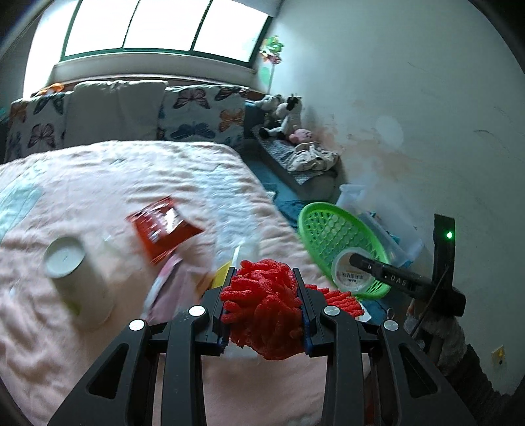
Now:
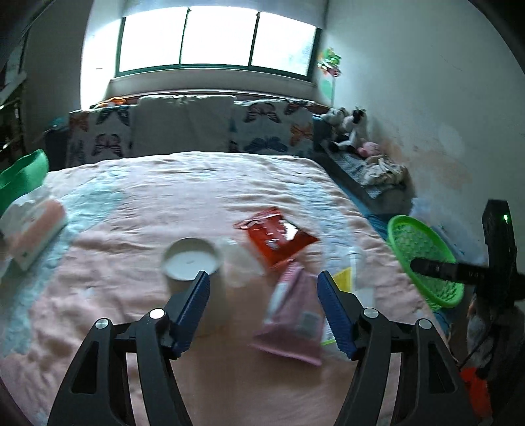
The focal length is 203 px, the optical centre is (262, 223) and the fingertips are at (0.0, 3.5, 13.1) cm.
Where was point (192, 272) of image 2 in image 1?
[65, 268]
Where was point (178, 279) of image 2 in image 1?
[54, 276]
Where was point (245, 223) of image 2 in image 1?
[135, 215]
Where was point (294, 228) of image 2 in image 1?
[179, 219]
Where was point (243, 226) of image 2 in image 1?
[132, 218]
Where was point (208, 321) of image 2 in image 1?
[92, 315]
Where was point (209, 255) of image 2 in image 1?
[80, 252]
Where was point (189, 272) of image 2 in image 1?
[63, 269]
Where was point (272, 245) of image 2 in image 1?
[153, 238]
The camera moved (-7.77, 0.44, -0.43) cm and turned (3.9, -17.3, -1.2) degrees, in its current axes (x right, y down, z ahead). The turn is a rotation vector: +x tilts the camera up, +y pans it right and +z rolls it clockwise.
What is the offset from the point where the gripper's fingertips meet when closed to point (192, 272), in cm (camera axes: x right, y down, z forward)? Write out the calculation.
Same point in image 1: (65, 268)
Lens distortion: too large to triangulate
Depth by eye ≈ 15.3 cm
Right of the camera ≈ -5.6 cm
Down from the camera ≈ 4.0 cm
Offset = (right, down, depth) − fingertips = (-5.6, 4.0, 15.3) − (0.0, 3.5, 13.1) = (-5.6, 0.5, 2.2) cm
Would the fingertips close on that exact spot? no
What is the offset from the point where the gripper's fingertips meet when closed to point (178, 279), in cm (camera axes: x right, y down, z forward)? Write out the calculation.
Same point in image 1: (54, 276)
Lens distortion: too large to triangulate
Depth by eye ≈ 14.5 cm
Right of the camera ≈ -6.5 cm
Down from the camera ≈ 4.4 cm
Offset = (right, down, depth) − fingertips = (-6.5, 4.4, 14.5) − (0.0, 3.5, 13.1) = (-6.5, 0.9, 1.4) cm
Would the fingertips close on that exact spot? no
